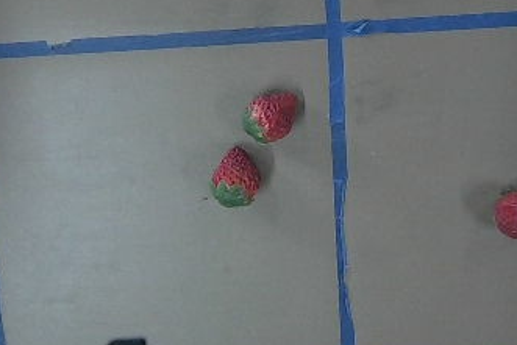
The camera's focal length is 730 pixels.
Let's figure out how wide the small red strawberry at pixel (236, 178) is. Tell me briefly.
About 0.029 m.

